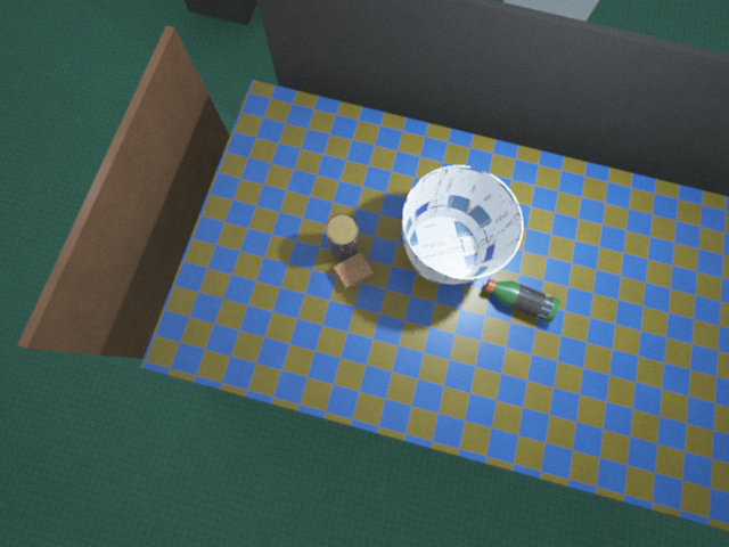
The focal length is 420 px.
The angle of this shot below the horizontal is 76°.
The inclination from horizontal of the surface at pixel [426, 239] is 0°.
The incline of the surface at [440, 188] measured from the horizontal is 81°.
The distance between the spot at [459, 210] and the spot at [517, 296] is 23.0 cm.
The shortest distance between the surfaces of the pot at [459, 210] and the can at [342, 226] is 9.0 cm.
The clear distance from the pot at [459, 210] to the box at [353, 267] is 8.4 cm.
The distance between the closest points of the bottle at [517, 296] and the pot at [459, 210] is 3.0 cm.
